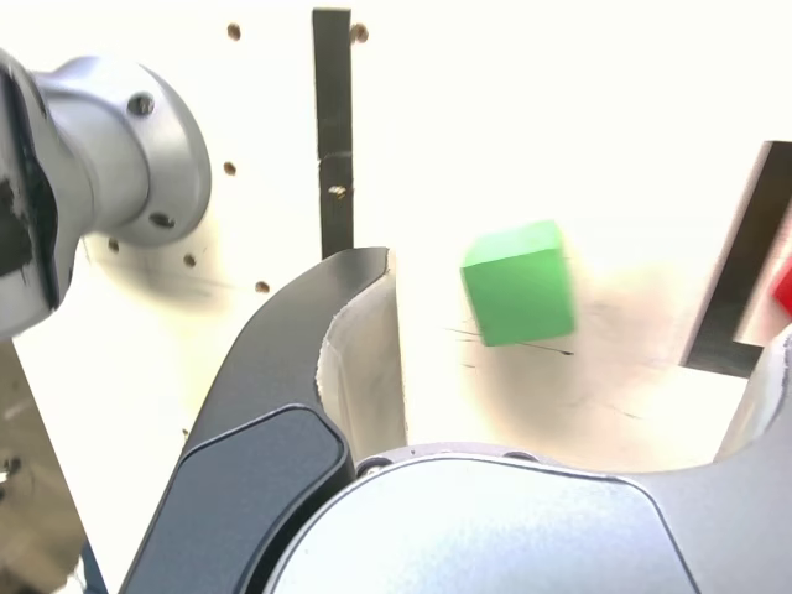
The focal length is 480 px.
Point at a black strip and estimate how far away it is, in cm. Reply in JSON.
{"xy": [331, 24], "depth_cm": 21.4}
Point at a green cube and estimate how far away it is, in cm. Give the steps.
Location: (515, 275)
Edges: (468, 295), (568, 274)
Apparent size = √((568 − 468)² + (295 − 274)²) = 102 px
Actual size ≈ 4.2 cm
Depth = focal length × actual size ÷ apparent size = 480 × 4.2 ÷ 102 = 19.8 cm
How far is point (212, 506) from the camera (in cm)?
6.3
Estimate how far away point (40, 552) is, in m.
2.266
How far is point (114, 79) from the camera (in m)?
0.240
